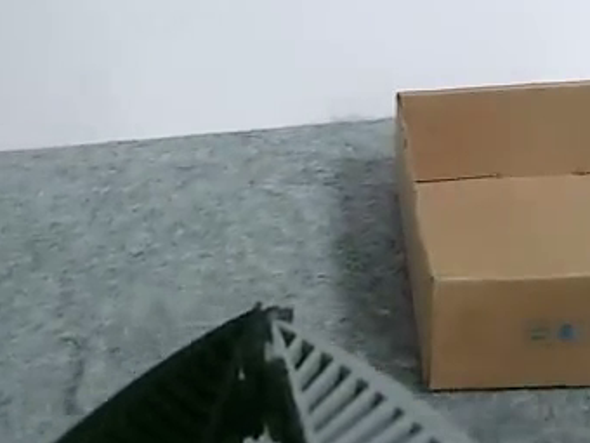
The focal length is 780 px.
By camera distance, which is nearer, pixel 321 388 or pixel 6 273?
pixel 321 388

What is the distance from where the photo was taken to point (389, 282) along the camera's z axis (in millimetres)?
341

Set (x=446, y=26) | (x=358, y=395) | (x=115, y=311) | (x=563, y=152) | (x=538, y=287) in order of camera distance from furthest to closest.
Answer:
(x=446, y=26)
(x=563, y=152)
(x=115, y=311)
(x=538, y=287)
(x=358, y=395)

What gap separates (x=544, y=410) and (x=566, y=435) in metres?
0.012

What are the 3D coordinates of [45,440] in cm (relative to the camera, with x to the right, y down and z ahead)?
(-8.9, 7.8, 28.2)

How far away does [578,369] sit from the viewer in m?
0.275

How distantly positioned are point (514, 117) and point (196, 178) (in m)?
0.171

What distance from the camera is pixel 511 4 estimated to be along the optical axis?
44.3 centimetres

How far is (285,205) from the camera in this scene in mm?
400

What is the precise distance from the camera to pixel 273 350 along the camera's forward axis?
0.118m

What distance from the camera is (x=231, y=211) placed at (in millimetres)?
400

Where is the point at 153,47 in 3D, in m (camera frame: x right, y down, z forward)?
(-0.082, -0.101, 0.453)

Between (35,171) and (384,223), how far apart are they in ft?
0.680

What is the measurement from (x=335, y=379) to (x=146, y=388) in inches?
1.03

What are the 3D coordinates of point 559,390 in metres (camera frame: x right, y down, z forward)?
(0.095, 0.061, 0.282)

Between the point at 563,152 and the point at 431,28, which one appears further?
the point at 431,28

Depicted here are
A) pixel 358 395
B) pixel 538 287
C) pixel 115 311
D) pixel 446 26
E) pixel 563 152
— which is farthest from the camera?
pixel 446 26

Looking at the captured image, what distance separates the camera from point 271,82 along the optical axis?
466 mm

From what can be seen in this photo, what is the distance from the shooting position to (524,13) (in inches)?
17.55

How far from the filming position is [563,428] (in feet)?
0.879

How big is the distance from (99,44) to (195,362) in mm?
373

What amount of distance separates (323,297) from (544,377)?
0.098 metres

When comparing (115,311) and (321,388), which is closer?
(321,388)
